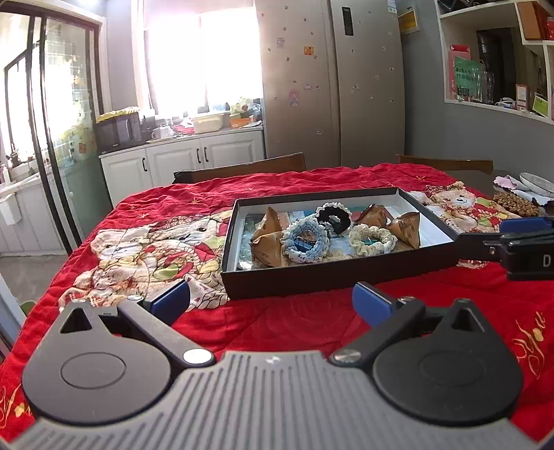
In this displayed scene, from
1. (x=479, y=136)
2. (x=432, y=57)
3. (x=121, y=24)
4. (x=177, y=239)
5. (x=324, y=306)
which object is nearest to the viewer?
(x=324, y=306)

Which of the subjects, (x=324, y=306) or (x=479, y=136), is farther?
(x=479, y=136)

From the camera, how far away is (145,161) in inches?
69.59

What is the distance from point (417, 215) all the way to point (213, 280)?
0.975 feet

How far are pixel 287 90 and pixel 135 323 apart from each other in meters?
1.475

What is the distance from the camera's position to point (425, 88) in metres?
1.218

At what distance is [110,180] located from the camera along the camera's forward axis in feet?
5.926

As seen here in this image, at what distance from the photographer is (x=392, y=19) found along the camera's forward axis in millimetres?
1132

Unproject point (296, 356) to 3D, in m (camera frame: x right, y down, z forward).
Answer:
(0.006, 0.036, 0.061)

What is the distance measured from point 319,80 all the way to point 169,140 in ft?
3.710

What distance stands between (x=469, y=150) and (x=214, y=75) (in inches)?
78.38

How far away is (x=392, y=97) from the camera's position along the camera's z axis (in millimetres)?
1363

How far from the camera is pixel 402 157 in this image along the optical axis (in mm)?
792

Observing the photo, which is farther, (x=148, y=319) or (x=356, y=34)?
(x=356, y=34)

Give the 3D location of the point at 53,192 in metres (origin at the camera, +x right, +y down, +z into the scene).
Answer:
(-1.527, -0.192, 1.297)

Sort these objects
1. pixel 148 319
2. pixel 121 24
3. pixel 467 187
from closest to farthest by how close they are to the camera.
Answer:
pixel 148 319, pixel 467 187, pixel 121 24

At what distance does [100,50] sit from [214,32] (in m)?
1.087

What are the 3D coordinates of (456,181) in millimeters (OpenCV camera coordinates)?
(483, -102, 553)

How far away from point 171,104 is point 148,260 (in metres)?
2.118

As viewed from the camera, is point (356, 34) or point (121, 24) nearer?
point (356, 34)

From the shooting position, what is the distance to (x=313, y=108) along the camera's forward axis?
1381mm

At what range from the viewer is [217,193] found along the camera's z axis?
0.597m

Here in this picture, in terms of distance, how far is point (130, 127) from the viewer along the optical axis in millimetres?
1660
